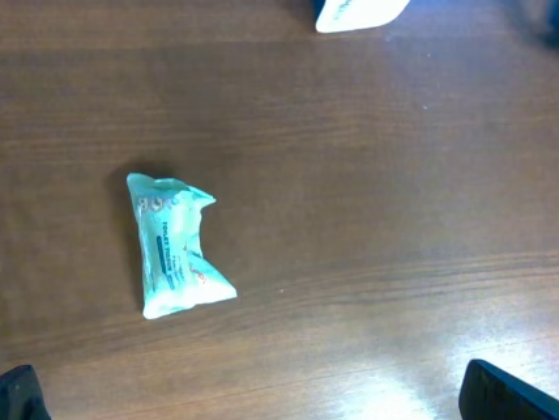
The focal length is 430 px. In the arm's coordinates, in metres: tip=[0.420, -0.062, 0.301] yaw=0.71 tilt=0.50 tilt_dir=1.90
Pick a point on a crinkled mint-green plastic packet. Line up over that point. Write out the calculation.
Crinkled mint-green plastic packet: at (184, 283)
Where the gripper would land: (190, 277)
Gap right in the image ≈ -0.005 m
Gap up in the image ≈ -0.005 m
Image right, in the arm's axes = (cos(yaw), sin(yaw)) = (cos(0.71), sin(0.71)) = (0.758, 0.652)
Image up, in the arm's axes = (-sin(yaw), cos(yaw)) = (-0.652, 0.758)
Move = gap right · image right + gap up · image up = -0.005 · (0.758, 0.652) + (-0.005) · (-0.652, 0.758) = (-0.001, -0.007) m
New position = tip + move = (0.420, -0.062) + (-0.001, -0.007) = (0.419, -0.069) m
Length of the move = √((-0.001)² + (-0.007)²) = 0.007 m
Lined up before the move (within 0.02 m)? 0.007 < 0.02, so yes
